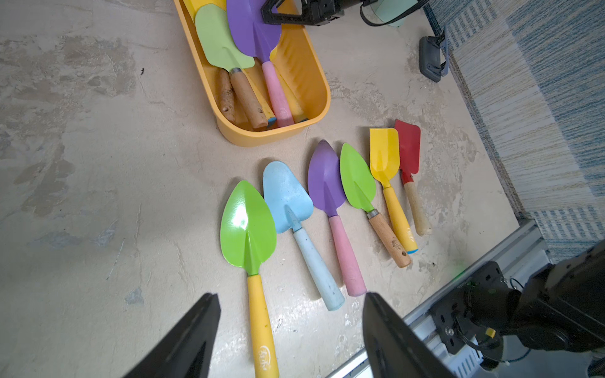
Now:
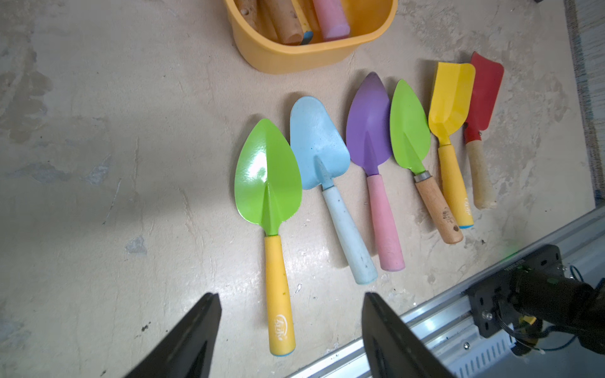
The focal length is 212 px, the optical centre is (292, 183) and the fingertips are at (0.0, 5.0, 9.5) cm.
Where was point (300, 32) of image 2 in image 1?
[265, 121]
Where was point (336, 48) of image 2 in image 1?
[291, 129]
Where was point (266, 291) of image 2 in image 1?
[250, 327]
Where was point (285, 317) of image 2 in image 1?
[267, 347]
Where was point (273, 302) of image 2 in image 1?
[257, 335]
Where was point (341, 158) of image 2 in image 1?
[306, 205]
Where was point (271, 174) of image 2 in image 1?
[250, 223]
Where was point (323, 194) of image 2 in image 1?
[294, 235]
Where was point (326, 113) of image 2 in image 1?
[291, 172]
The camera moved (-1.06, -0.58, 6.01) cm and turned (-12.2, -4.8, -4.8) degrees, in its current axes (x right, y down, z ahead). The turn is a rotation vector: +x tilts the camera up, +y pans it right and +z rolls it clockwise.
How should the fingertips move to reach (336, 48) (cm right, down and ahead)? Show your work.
Match in image 1: (291, 129)
Lens distortion: small, but non-square pixels can throw off triangulation
Depth by eye ≈ 18.0 cm
Right of the camera ≈ 3.7 cm
Down from the camera ≈ -10.8 cm
Offset = (right, down, depth) - fingertips = (3.7, -10.8, 18.0) - (0.0, 5.0, 9.5) = (3.7, -15.8, 8.5) cm
Between the fingers? no
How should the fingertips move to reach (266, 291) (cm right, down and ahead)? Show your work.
Match in image 1: (250, 327)
Lens distortion: small
Corrected for the turn = (250, 327) rotated by (12.2, 4.8, 4.8) degrees = (263, 264)
Shift in y = 264 - 291 = -27 px
Pixels from centre = 264 - 183 = 81 px
Depth = (focal length × move down - pixels from centre × move ahead) / shift = (212 × (-0.58) - 81 × 6.01) / (-27) = (-122.96 - 486.81) / (-27) = -609.77 / (-27) = 22.6 cm
Right of the camera ≈ -2.8 cm
Down from the camera ≈ 10.8 cm
Offset = (right, down, depth) - fingertips = (-2.8, 10.8, 22.6) - (0.0, 5.0, 9.5) = (-2.8, 5.8, 13.1) cm
Between the fingers? no
